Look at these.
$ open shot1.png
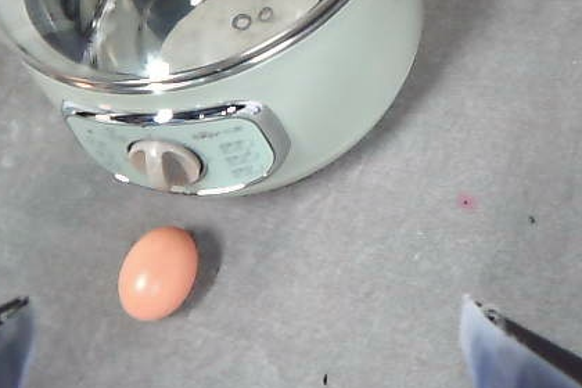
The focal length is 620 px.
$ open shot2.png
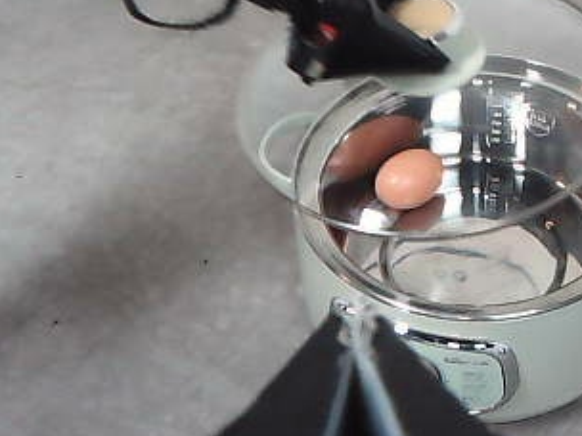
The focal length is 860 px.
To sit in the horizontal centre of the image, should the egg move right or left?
left
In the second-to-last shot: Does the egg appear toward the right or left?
left
